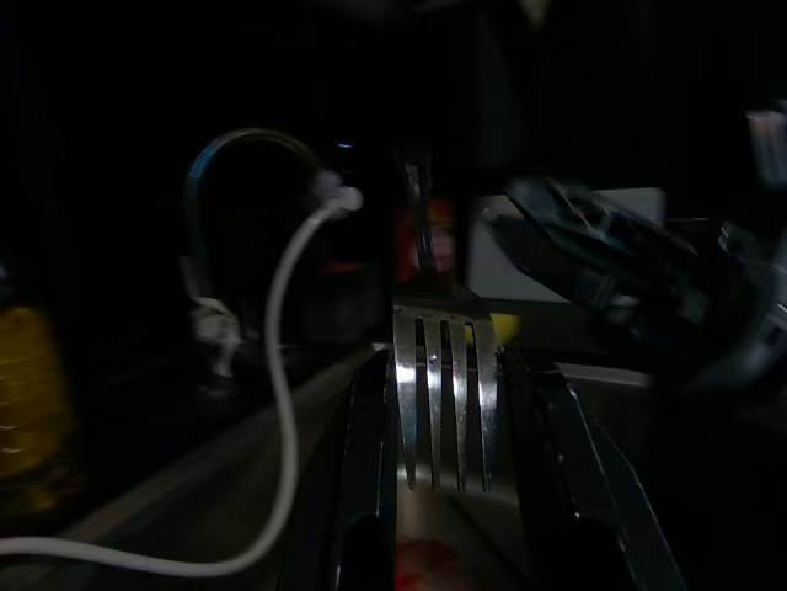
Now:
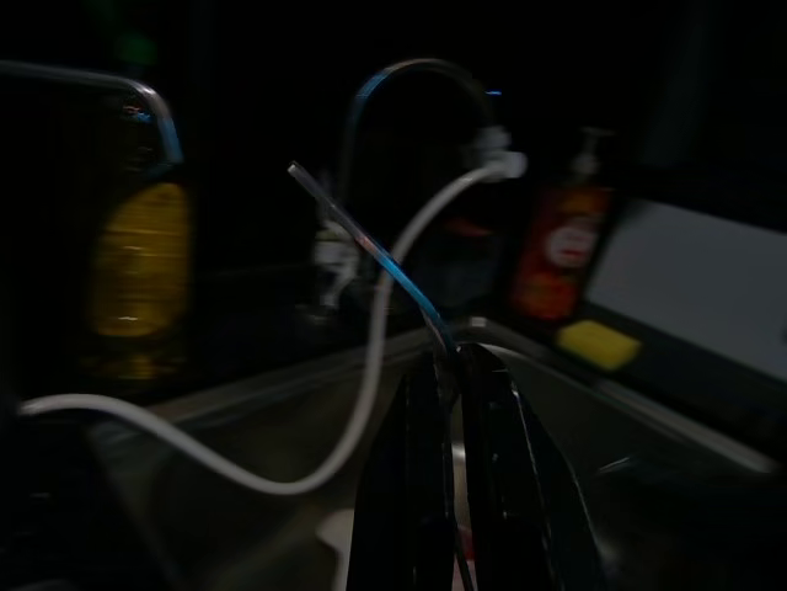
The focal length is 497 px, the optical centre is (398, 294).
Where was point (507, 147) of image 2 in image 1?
[340, 185]
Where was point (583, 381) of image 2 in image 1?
hidden
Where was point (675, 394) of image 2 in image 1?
[560, 348]
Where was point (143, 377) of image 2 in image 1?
[45, 506]
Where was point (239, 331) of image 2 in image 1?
[141, 431]
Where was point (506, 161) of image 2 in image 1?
[343, 197]
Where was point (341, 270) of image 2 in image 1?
[225, 339]
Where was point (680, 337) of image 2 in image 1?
[555, 301]
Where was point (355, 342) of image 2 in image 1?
[264, 402]
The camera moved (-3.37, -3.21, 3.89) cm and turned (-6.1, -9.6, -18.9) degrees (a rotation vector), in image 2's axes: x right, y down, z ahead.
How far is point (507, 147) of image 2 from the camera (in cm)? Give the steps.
In image 1: (340, 185)
Lens distortion: small
Corrected for the turn = (340, 185) rotated by (6.1, 9.6, 18.9) degrees = (470, 129)
Parallax in x = 470 - 507 = -37 px
Pixels from centre = 470 - 398 = 72 px
Depth = (focal length * move right - pixels from centre * move ahead) / parallax = (497 * (-3.37) - 72 * 3.89) / (-37) = (-1674.89 - 280.08) / (-37) = -1954.97 / (-37) = 52.8 cm
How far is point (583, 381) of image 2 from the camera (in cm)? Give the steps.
In image 1: hidden, so can't triangulate
Depth ~ 64.3 cm
